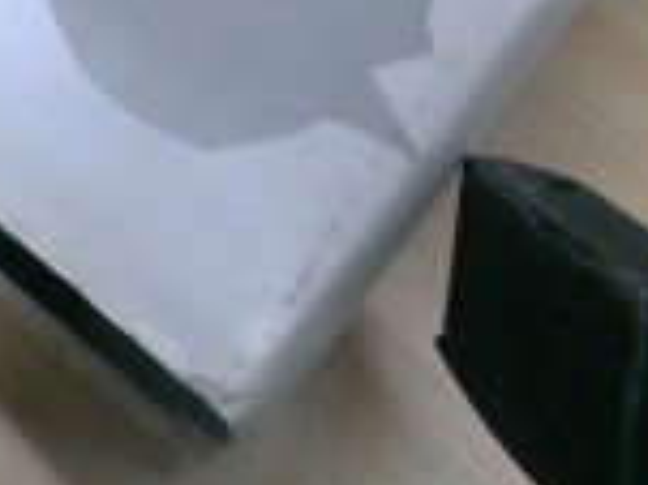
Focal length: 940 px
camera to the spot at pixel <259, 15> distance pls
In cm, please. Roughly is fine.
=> 10 cm
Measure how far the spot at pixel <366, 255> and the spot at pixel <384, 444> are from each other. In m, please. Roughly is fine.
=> 0.04 m
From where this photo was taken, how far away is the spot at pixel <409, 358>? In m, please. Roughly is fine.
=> 0.13 m
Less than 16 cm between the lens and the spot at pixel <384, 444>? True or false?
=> true
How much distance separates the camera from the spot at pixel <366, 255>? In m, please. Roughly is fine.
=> 0.10 m
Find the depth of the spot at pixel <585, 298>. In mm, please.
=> 81 mm
